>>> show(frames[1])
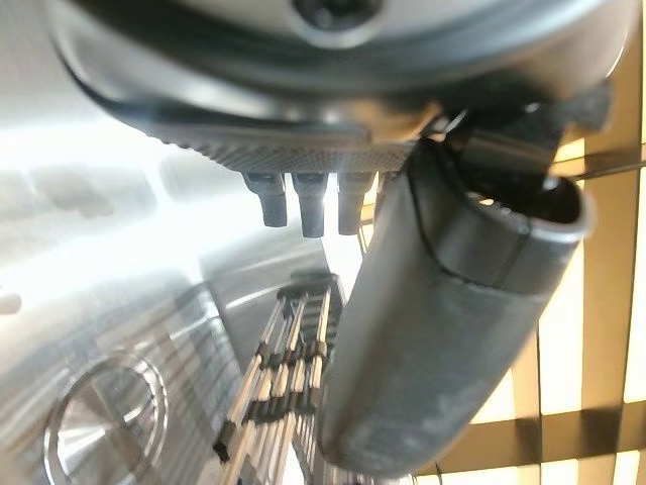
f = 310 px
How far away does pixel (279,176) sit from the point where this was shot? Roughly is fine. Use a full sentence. Pixel (279,176) appears at a camera distance of 14 cm.
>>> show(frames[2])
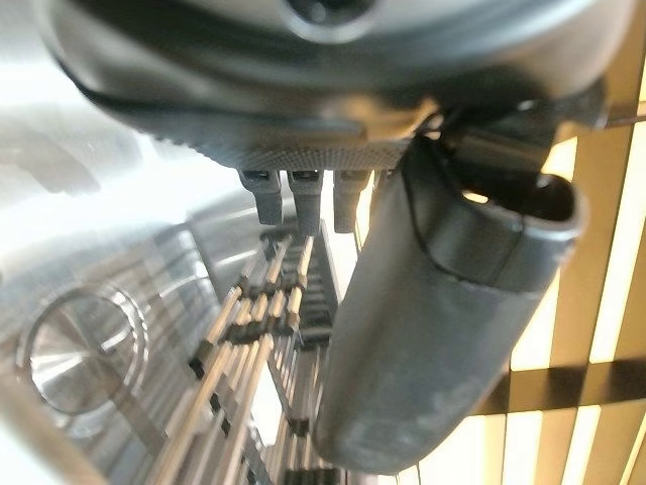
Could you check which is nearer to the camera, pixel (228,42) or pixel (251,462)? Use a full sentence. Comparing pixel (228,42) and pixel (251,462), the smaller distance from the camera belongs to pixel (228,42).
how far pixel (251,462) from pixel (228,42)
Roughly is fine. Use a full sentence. The distance from pixel (251,462) to pixel (228,42) is 29 cm.
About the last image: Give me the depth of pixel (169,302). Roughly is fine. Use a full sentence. Looking through the camera, pixel (169,302) is about 39 cm away.
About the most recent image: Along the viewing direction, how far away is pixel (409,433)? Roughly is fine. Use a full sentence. Along the camera's viewing axis, pixel (409,433) is 7 cm out.
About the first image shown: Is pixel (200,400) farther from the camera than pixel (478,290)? Yes.
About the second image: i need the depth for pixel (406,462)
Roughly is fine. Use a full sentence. Pixel (406,462) appears at a camera distance of 7 cm.
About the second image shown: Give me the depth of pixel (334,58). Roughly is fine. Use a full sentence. Seen from the camera, pixel (334,58) lies at a depth of 4 cm.
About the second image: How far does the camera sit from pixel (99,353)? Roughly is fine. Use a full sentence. The depth of pixel (99,353) is 30 cm.
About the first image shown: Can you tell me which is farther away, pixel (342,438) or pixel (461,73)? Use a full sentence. Comparing pixel (342,438) with pixel (461,73), the object at greater depth is pixel (342,438).
